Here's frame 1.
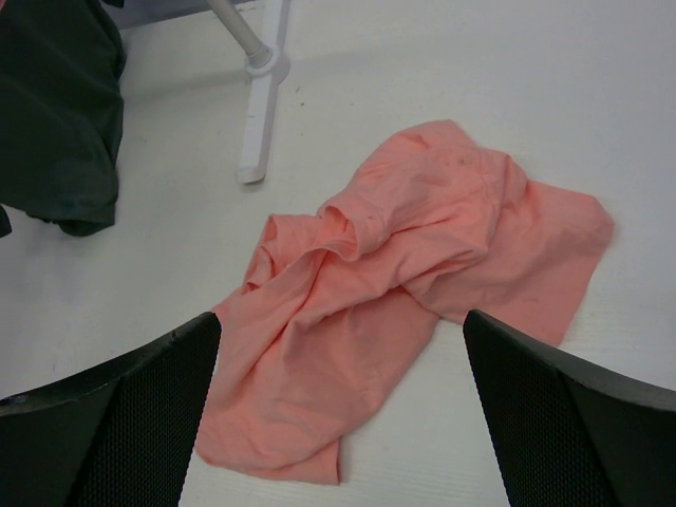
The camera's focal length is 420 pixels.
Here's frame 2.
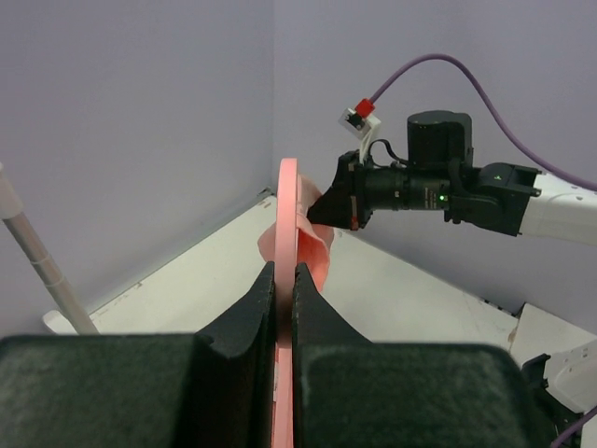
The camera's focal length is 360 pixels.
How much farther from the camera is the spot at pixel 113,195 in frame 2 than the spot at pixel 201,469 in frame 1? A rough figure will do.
0.25 metres
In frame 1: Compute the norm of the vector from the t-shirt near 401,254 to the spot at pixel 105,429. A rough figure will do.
0.31 metres
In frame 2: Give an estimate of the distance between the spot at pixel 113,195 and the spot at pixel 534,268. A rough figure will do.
0.86 metres
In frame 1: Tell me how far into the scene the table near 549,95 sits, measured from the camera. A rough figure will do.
0.44 metres
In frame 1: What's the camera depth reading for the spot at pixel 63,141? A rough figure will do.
0.57 metres
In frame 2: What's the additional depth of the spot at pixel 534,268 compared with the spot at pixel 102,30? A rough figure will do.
0.21 metres
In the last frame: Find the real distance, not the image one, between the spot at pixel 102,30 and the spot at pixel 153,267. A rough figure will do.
0.47 metres
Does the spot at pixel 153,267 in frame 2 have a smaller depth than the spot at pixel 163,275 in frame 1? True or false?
false
